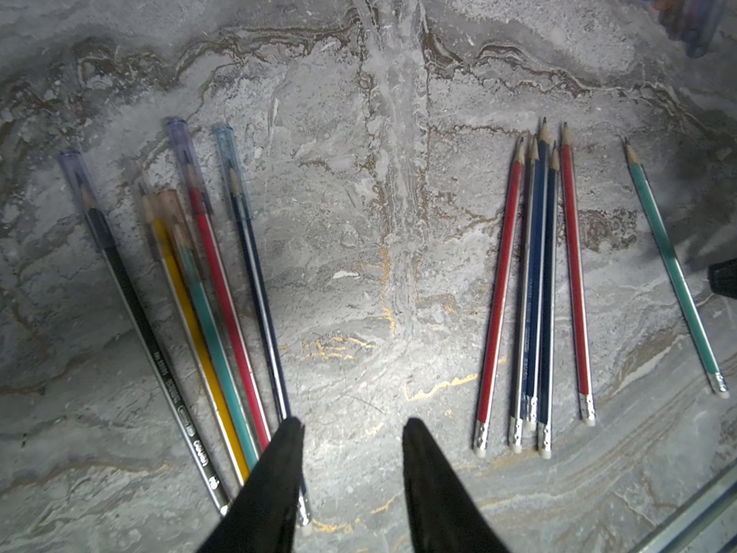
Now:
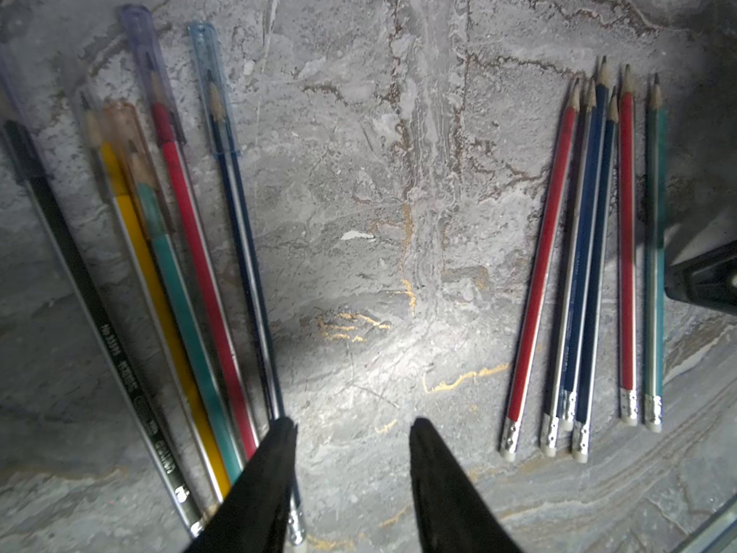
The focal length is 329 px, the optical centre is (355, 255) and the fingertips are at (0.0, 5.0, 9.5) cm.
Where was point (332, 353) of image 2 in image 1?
[328, 369]
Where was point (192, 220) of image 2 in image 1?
[218, 269]
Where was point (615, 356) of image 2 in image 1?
[573, 365]
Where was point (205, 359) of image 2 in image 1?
[229, 376]
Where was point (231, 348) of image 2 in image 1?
[249, 367]
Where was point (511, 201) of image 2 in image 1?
[472, 239]
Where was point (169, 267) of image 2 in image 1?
[202, 307]
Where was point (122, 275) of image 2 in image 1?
[167, 314]
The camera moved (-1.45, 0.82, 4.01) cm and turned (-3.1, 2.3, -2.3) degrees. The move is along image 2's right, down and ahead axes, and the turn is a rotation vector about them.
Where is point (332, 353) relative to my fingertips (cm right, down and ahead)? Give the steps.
Match in image 1: (328, 369)
Lens distortion: small
Without the rotation = (328, 369) rotated by (3.1, -2.3, 2.3) degrees = (311, 348)
Shift in x = 311 − 332 = -21 px
Pixels from centre = 311 − 355 = -44 px
Depth = (focal length × move right − pixels from centre × move ahead) ÷ shift = (329 × (-1.45) − (-44) × 4.01) ÷ (-21) = (-477.05 − (-176.44)) ÷ (-21) = -300.61 ÷ (-21) = 14.3 cm
Right of the camera ≈ -1.0 cm
Down from the camera ≈ 4.0 cm
Offset = (right, down, depth) − fingertips = (-1.0, 4.0, 14.3) − (0.0, 5.0, 9.5) = (-1.0, -1.0, 4.8) cm
Between the fingers? no
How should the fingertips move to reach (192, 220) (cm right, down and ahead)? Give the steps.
Match in image 1: (218, 269)
Lens distortion: small
Without the rotation = (218, 269) rotated by (3.1, -2.3, 2.3) degrees = (202, 245)
Shift in y = 245 − 220 = 25 px
Pixels from centre = 245 − 255 = -10 px
Depth = (focal length × move down − pixels from centre × move ahead) ÷ shift = (329 × 0.82 − (-10) × 4.01) ÷ 25 = (269.78 − (-40.1)) ÷ 25 = 309.88 ÷ 25 = 12.4 cm
Right of the camera = (x − centre x) × depth ÷ focal length = (192 − 355) × 12.4 ÷ 329 = -6.1 cm
Down from the camera = (y − centre y) × depth ÷ focal length = (220 − 255) × 12.4 ÷ 329 = -1.3 cm
Offset = (right, down, depth) − fingertips = (-6.1, -1.3, 12.4) − (0.0, 5.0, 9.5) = (-6.1, -6.3, 2.9) cm
Between the fingers? no
